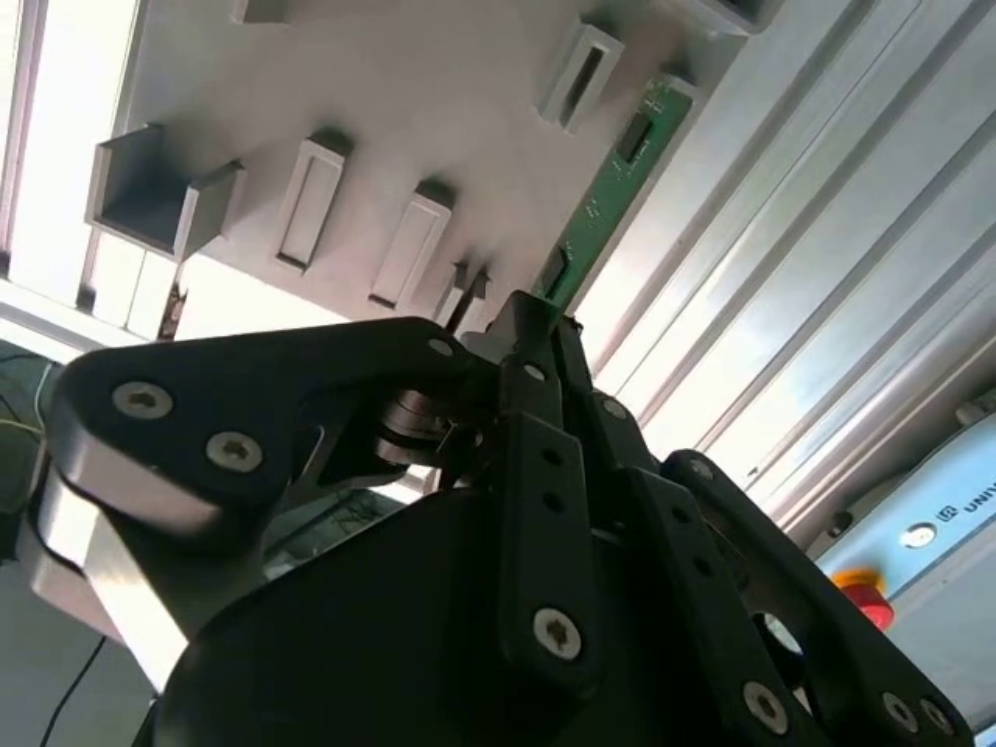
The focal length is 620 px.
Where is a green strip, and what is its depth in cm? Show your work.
Location: (665, 105)
Edges: (551, 299), (674, 88)
Apparent size = sqrt((674 - 551)**2 + (299 - 88)**2) = 244 px
Real size ~ 6.2 cm
Distance from the camera = focal length * real size / apparent size = 620 * 6.2 / 244 = 15.8 cm
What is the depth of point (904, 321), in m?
0.298
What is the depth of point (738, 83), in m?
0.246
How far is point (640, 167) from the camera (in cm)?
16.0
